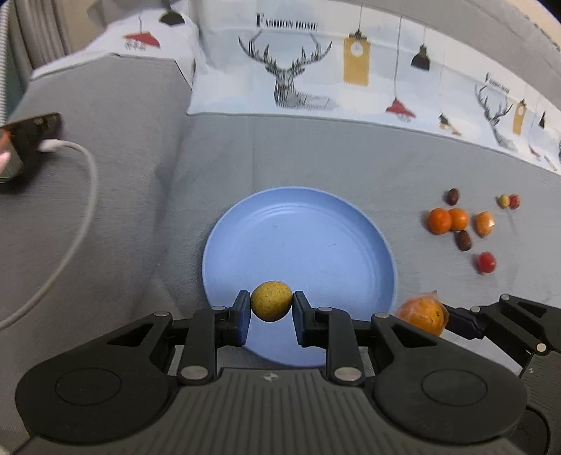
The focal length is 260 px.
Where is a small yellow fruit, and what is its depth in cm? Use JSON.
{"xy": [271, 305], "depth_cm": 13.3}
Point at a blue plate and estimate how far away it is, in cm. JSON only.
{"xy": [315, 237], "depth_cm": 28.6}
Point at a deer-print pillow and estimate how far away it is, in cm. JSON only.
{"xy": [350, 77], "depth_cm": 46.1}
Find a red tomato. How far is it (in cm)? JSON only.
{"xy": [486, 262], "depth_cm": 27.3}
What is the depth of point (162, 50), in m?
0.29
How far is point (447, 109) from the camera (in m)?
0.49
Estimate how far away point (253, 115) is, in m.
0.41
